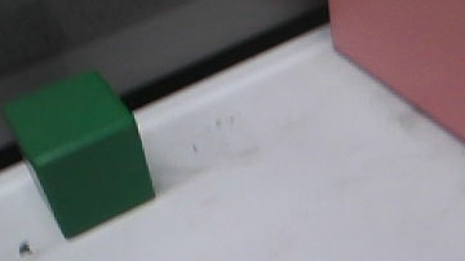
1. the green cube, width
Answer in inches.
Roughly 1.9in.
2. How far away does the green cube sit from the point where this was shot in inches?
It's about 10.9in away.
